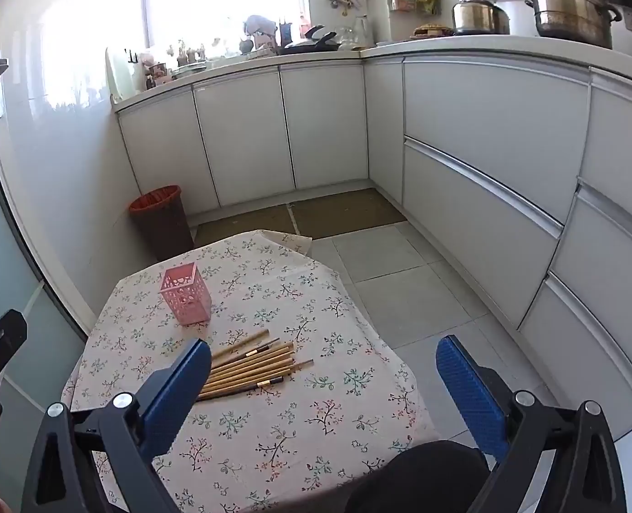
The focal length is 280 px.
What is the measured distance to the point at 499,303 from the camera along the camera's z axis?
65.4 centimetres

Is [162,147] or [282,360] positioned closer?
[282,360]

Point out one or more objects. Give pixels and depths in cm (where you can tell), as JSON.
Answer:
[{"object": "dark-clothed knee", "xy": [415, 494]}, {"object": "chopsticks", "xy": [256, 367], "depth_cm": 42.8}, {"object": "pink holder", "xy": [186, 295], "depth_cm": 48.2}]

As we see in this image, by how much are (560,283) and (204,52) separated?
6.711 feet

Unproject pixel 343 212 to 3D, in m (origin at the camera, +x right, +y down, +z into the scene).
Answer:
(0.133, -0.216, 1.355)

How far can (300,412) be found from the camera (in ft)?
1.182

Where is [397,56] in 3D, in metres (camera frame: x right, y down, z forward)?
(0.292, -0.737, 0.806)

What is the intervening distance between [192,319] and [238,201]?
98.0cm

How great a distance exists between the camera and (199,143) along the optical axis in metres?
1.164

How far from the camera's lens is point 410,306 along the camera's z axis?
0.832 m

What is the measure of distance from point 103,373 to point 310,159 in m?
1.245

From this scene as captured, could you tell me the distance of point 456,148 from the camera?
698 millimetres

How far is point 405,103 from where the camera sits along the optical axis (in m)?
0.890

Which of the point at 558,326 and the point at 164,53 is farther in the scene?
the point at 164,53

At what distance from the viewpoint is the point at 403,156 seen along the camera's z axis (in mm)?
1027

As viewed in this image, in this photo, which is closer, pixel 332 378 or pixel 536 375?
pixel 332 378

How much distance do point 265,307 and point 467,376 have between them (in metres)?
0.490

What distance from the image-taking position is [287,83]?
109.7 cm
